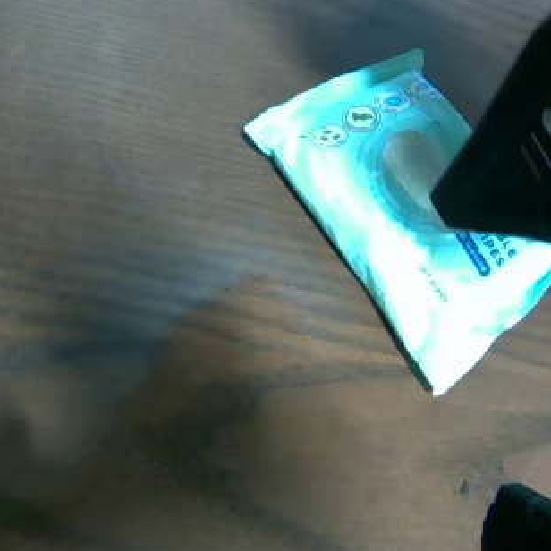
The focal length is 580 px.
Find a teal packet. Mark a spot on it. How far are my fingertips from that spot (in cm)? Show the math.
Where the fingertips would meet: pixel (195, 516), depth ≈ 9.5 cm
Teal packet: pixel (362, 142), depth ≈ 22.0 cm
Forward = object depth - fingertip depth = 22.0 - 9.5 = 12.5 cm
Right of the fingertips ≈ 6.2 cm
Down from the fingertips ≈ -9.8 cm
Straight-line distance = √(forward² + right² + down²) = √(12.5² + 6.2² + (-9.8)²) = 17.1 cm
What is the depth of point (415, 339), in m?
0.208
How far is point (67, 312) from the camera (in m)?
0.197
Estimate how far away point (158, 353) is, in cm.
19.9
